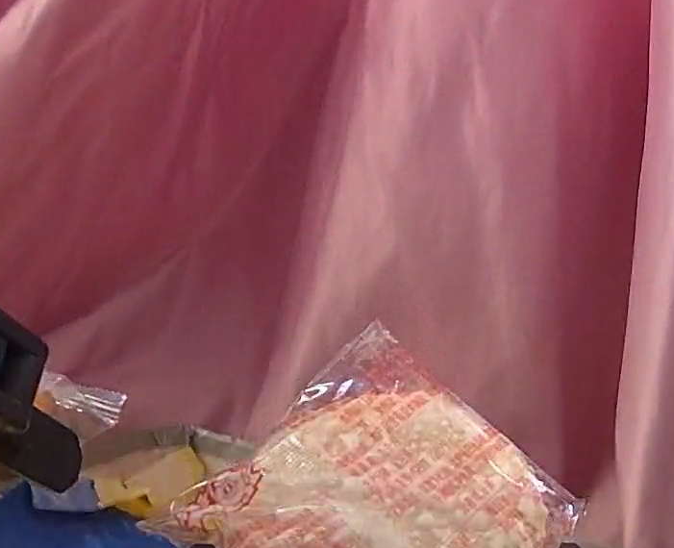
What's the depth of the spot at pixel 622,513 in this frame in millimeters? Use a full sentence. The image puts the spot at pixel 622,513 at a depth of 342 millimetres.
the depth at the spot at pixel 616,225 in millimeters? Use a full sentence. From the viewpoint of this photo, the spot at pixel 616,225 is 404 millimetres away.
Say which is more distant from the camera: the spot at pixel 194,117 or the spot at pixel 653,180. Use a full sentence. Between the spot at pixel 194,117 and the spot at pixel 653,180, the one lying at greater depth is the spot at pixel 194,117.
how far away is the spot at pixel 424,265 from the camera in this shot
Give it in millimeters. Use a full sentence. The distance from the camera to the spot at pixel 424,265 is 424 millimetres.
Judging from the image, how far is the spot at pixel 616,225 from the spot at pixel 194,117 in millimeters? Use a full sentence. distance from the spot at pixel 616,225 to the spot at pixel 194,117 is roughly 324 millimetres
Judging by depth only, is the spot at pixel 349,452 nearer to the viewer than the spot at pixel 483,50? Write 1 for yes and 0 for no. 1
